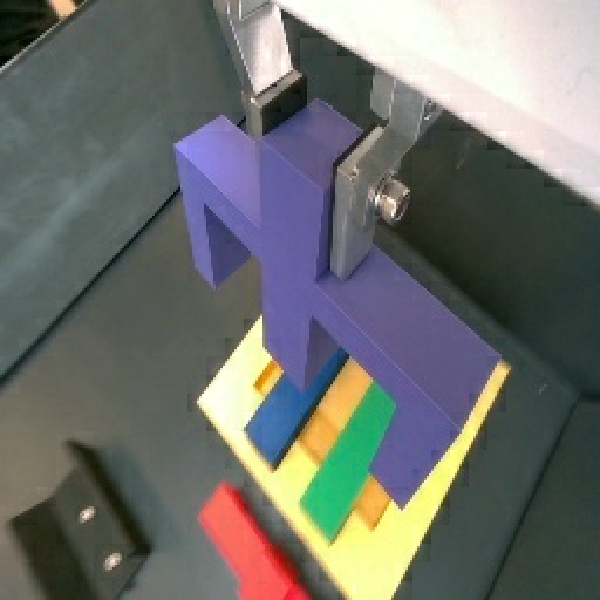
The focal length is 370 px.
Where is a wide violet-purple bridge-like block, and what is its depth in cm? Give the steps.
Location: (270, 198)
Edges: (211, 122), (465, 419)
Apparent size = √((465 − 211)² + (419 − 122)²) = 391 px
Actual size ≈ 14.6 cm
Distance = focal length × actual size ÷ apparent size = 370 × 14.6 ÷ 391 = 13.8 cm
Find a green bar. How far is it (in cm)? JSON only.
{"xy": [336, 486], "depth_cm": 32.3}
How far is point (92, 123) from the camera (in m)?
0.489
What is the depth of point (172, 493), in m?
0.408
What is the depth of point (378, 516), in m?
0.353
